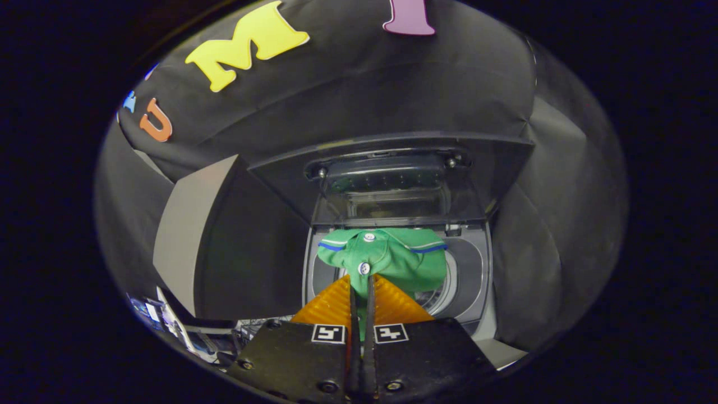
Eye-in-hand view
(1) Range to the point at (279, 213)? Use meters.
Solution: 0.382 m.
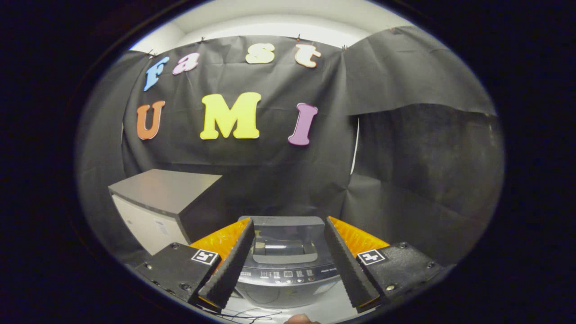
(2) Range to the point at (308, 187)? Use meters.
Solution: 0.910 m.
